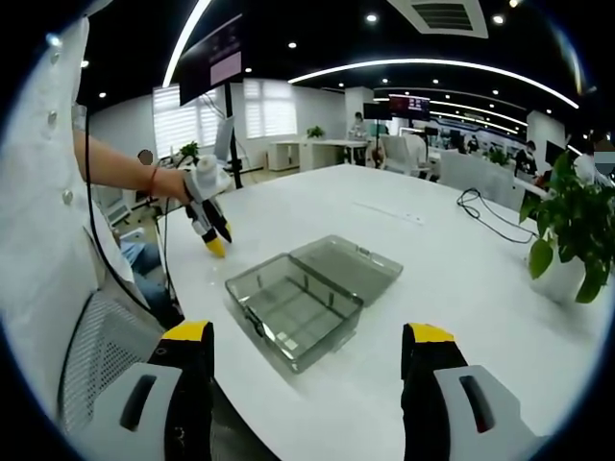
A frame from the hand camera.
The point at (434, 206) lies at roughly 0.626 m from the camera.
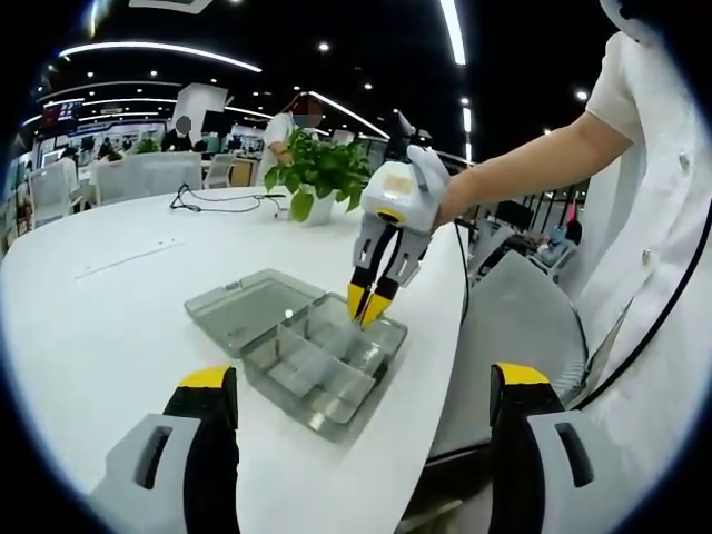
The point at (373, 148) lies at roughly 5.119 m from the camera.
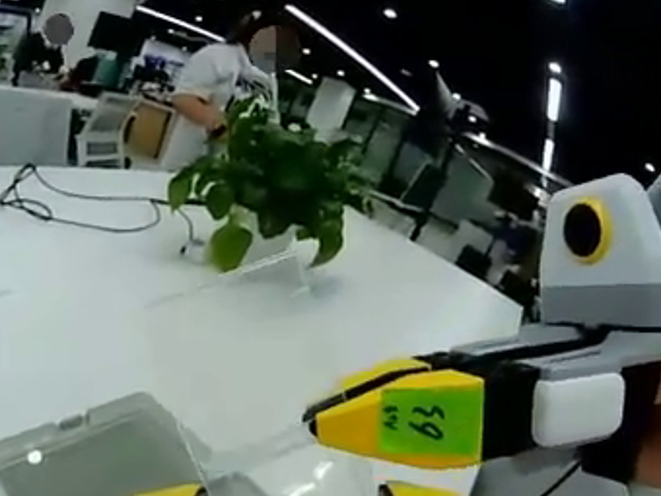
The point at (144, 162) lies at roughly 4.237 m from the camera.
